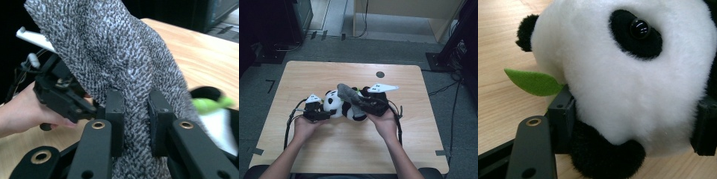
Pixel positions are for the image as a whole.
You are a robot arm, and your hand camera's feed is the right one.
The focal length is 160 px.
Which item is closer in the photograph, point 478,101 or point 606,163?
point 606,163

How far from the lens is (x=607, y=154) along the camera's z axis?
2.95 inches

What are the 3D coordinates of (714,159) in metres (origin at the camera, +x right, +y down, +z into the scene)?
(0.115, 0.069, 0.149)

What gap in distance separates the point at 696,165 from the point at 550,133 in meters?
0.14

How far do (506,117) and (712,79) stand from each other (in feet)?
0.48

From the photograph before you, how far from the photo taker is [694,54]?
0.07 metres

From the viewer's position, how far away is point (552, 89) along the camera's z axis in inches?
4.24

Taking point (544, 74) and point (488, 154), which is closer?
point (488, 154)

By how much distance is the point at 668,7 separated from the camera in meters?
0.07

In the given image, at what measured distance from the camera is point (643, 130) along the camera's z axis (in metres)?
0.08

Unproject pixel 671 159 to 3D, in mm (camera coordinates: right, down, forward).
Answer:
(68, 64, 141)

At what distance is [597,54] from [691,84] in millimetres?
44

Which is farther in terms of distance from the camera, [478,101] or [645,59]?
[478,101]

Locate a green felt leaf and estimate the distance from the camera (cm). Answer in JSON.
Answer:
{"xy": [533, 81], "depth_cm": 10.5}

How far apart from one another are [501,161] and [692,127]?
0.273 feet

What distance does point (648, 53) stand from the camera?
0.07 m

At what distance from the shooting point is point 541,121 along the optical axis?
0.07 m

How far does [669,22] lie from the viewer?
7.3 centimetres
